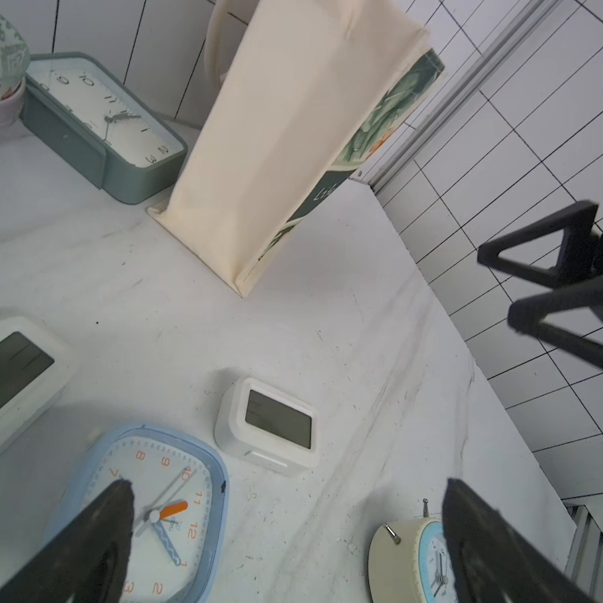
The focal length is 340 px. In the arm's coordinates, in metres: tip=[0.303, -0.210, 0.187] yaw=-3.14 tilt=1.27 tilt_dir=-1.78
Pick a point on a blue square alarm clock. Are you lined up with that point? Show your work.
Blue square alarm clock: at (156, 516)
Spot straight below the gripper: (117, 565)
Offset right in the picture ≈ 0.007 m
Offset up in the picture ≈ 0.019 m
Picture right, in the arm's axes = (cos(yaw), sin(yaw)) = (cos(-3.14), sin(-3.14)) = (-1.000, -0.002)
Picture up, in the arm's axes = (-sin(yaw), cos(yaw)) = (0.002, -1.000)
Move = offset right * picture right + offset up * picture up = 0.007 * (-1.000, -0.002) + 0.019 * (0.002, -1.000) = (-0.007, -0.019) m
New position = tip + move = (0.303, -0.210) + (-0.007, -0.019) = (0.296, -0.229) m
Distance to move = sqrt((-0.007)^2 + (-0.019)^2) = 0.02025 m
Lined up (within 0.02 m)? 0.02025 >= 0.02, so no
